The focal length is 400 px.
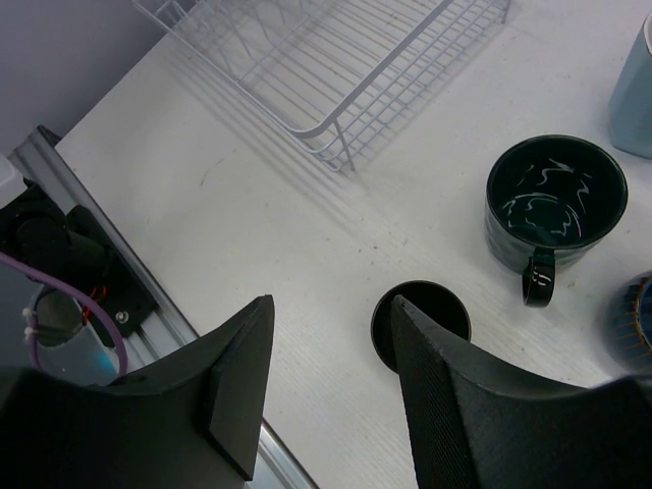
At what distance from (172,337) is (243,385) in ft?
1.147

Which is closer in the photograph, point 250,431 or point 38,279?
point 250,431

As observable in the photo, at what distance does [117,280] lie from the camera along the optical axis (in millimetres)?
445

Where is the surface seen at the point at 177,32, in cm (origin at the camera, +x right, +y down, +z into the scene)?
(-23.3, -32.6, 59.1)

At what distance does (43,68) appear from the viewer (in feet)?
1.829

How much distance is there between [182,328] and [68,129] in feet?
1.429

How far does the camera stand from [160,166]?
0.510 metres

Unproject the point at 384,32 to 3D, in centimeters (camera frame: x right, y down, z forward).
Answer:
(6.1, -26.3, 47.8)

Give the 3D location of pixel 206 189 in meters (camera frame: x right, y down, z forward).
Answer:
(-0.152, -0.072, 0.475)

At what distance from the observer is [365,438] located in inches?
13.14

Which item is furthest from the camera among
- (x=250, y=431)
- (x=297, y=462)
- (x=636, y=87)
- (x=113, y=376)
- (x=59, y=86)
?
(x=59, y=86)

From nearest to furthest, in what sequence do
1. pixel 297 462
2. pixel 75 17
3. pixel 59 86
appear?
pixel 297 462 < pixel 75 17 < pixel 59 86

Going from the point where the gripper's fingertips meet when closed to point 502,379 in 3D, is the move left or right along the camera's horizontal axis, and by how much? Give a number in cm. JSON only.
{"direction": "right", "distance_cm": 3.2}

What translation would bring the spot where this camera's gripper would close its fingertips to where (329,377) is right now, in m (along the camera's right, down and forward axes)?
(-0.003, 0.096, 0.210)

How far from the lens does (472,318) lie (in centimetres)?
34.2

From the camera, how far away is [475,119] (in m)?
0.405

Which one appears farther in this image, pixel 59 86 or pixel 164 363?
pixel 59 86

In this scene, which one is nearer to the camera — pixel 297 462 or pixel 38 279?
pixel 297 462

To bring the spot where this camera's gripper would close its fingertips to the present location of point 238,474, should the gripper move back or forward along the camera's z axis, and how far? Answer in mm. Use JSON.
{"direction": "back", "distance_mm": 52}

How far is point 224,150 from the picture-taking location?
0.487 metres

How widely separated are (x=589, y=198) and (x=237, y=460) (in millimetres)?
316

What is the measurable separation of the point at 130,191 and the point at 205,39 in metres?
0.246

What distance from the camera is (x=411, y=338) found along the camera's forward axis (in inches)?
4.38

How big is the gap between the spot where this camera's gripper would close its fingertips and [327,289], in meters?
0.240

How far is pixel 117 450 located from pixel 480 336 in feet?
1.068

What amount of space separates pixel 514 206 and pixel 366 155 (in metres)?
0.159

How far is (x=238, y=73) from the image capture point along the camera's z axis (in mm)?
526
